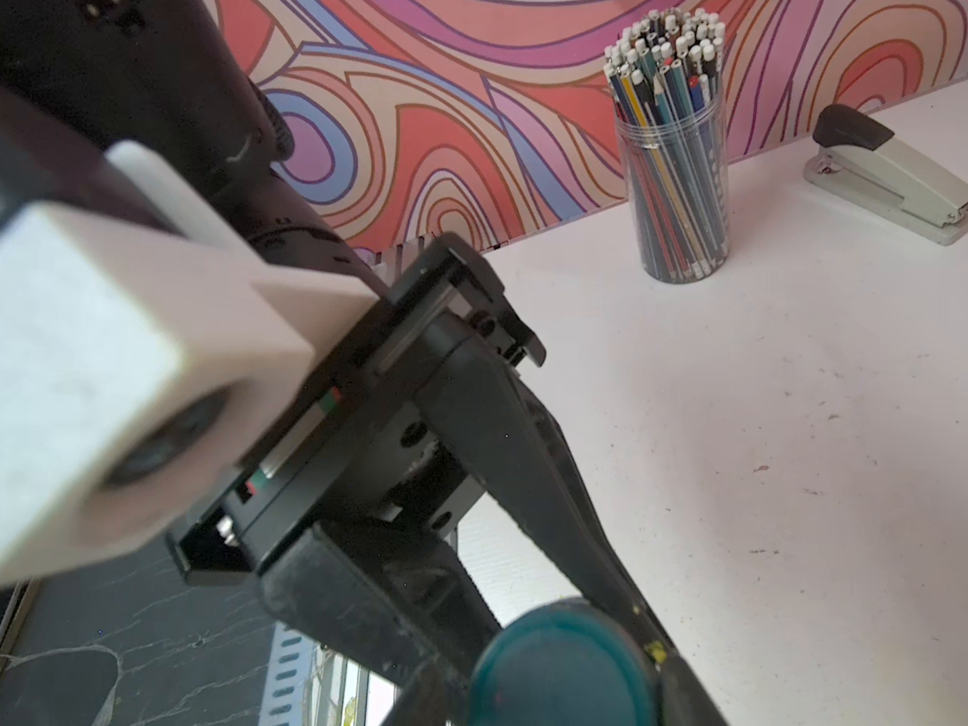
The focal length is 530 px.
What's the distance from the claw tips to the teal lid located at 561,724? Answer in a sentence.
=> The gap between the jaw tips and the teal lid located at 561,724 is about 7 millimeters.
